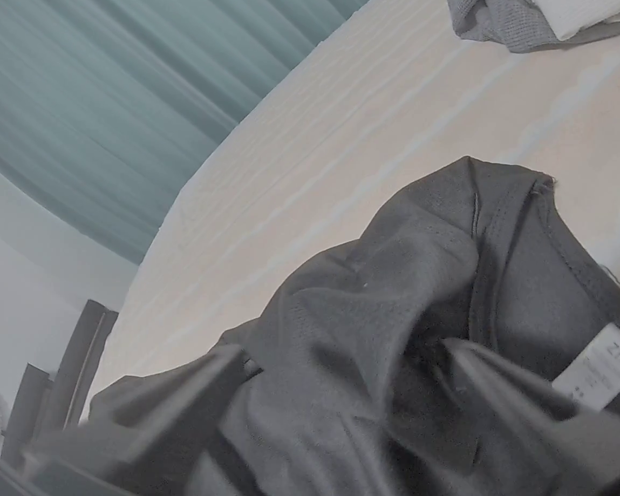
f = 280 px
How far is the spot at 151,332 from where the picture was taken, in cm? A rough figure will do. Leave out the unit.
46
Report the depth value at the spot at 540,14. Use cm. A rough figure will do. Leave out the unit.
11
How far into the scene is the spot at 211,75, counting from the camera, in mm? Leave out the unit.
1202
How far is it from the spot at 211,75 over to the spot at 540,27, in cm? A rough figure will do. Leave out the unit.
145
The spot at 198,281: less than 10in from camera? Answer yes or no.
No.
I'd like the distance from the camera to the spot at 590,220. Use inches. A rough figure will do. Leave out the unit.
3
